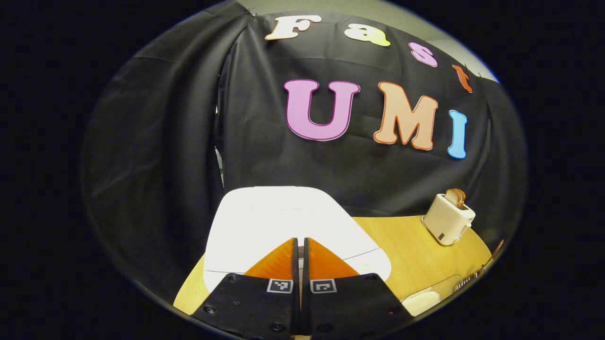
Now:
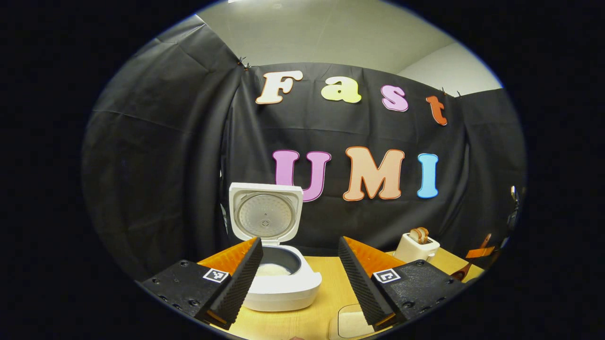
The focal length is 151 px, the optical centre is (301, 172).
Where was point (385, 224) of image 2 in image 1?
[414, 180]
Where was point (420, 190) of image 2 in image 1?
[450, 147]
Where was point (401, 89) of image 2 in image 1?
[429, 49]
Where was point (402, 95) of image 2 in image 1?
[431, 54]
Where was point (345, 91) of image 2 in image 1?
[372, 35]
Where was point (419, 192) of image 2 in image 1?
[450, 150]
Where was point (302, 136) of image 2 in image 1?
[323, 66]
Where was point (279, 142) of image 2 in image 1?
[293, 72]
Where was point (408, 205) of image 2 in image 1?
[438, 161]
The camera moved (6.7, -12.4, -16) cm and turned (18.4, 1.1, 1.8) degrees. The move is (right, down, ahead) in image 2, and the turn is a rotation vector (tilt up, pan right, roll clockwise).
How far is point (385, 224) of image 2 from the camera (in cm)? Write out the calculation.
In image 1: (414, 180)
Lens distortion: too large to triangulate
Depth: about 74.5 cm
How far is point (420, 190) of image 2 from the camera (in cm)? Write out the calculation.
In image 1: (450, 147)
Lens distortion: too large to triangulate
Depth: about 71.4 cm
